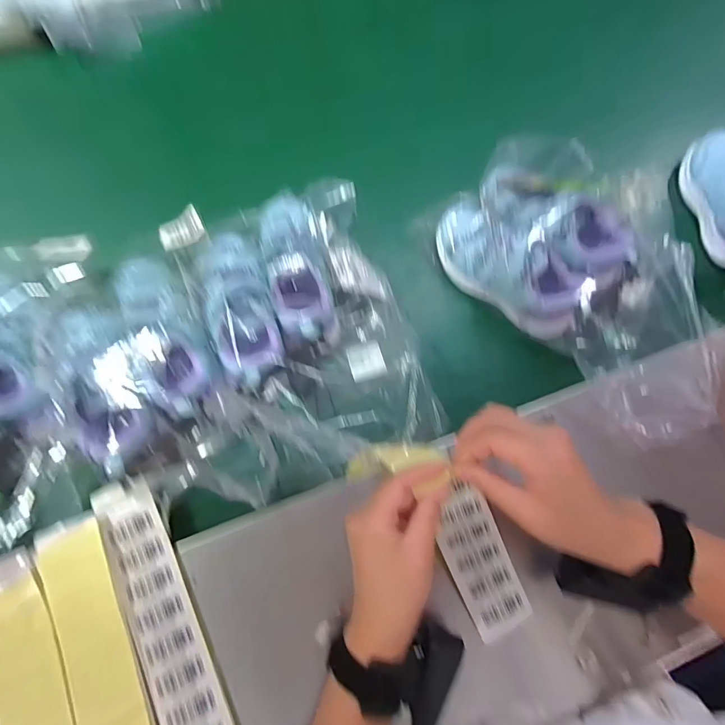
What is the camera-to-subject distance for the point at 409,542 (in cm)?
31.2

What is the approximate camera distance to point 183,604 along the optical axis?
0.363 metres

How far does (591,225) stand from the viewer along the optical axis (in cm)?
47.2

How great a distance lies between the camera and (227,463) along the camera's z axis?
37.8 cm

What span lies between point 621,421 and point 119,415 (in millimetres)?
476

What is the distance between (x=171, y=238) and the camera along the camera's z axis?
0.454 meters

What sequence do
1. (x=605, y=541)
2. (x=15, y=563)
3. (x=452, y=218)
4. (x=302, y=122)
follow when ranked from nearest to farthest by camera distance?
(x=605, y=541) < (x=15, y=563) < (x=452, y=218) < (x=302, y=122)

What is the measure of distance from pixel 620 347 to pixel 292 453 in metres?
0.360

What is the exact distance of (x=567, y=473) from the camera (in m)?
0.286

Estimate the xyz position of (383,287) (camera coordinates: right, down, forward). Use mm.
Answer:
(23, -83, 471)

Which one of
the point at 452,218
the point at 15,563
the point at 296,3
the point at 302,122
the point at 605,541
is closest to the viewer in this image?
the point at 605,541

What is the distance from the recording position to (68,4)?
562mm

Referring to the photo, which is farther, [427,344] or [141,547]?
[427,344]

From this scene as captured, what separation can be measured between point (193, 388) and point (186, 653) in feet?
0.725

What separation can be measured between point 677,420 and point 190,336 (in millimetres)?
456

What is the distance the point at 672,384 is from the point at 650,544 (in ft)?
0.612

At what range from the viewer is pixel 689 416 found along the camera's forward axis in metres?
0.374

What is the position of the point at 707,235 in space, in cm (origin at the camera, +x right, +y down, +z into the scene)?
(41.8, -15.4, 51.2)

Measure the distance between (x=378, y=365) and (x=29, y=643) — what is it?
1.257 feet

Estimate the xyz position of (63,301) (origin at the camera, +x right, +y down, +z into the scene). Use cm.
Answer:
(-29.8, -6.1, 42.2)

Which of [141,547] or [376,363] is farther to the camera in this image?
[376,363]

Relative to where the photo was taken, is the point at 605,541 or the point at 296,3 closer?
the point at 605,541

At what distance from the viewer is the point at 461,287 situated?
19.45 inches
